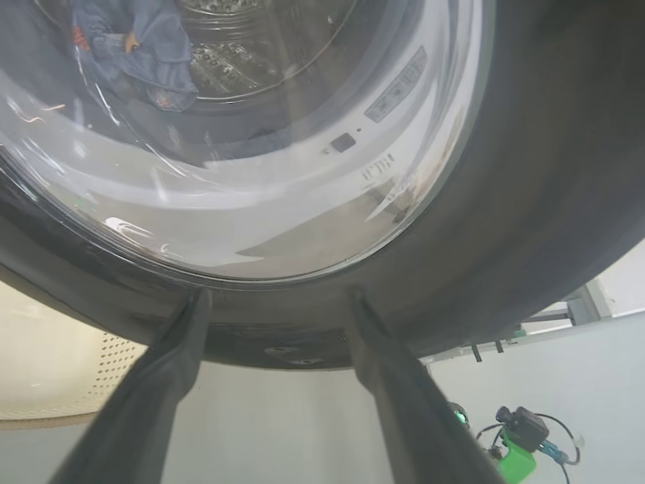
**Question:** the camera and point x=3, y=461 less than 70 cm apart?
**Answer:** yep

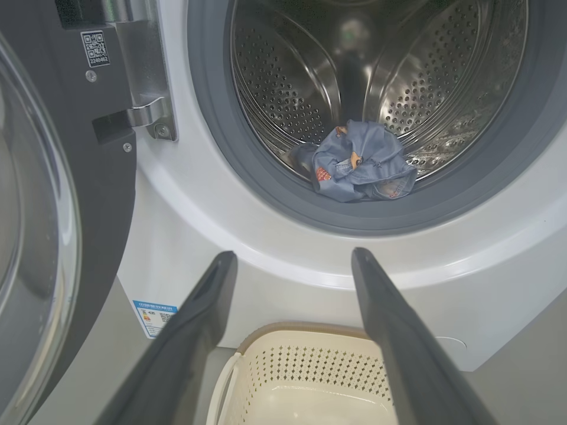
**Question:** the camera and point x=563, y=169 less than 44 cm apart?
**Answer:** yep

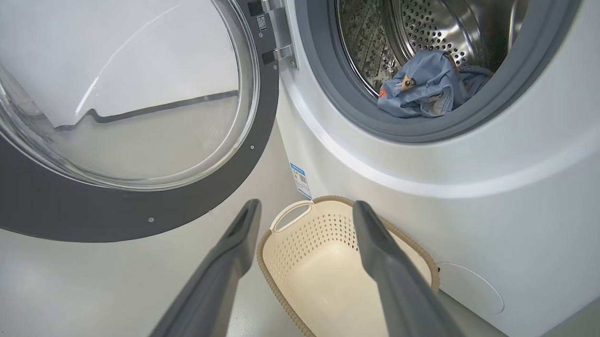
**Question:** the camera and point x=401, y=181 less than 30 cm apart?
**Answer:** nope

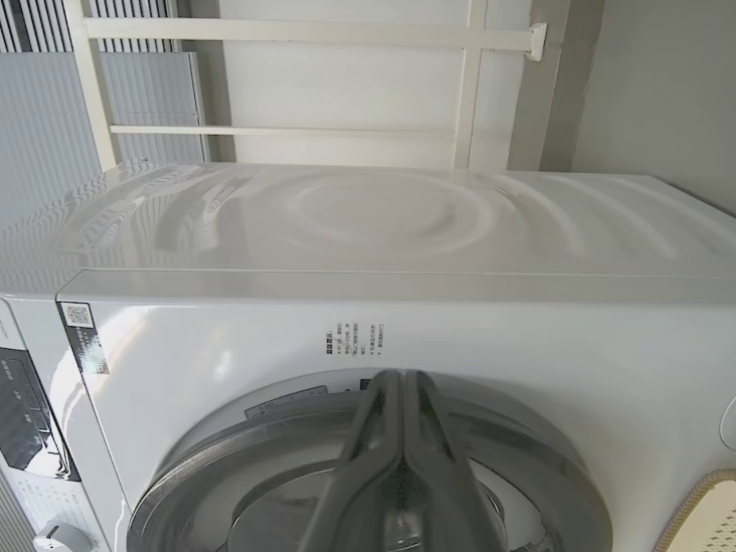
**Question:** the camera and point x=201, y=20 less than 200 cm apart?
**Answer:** yep

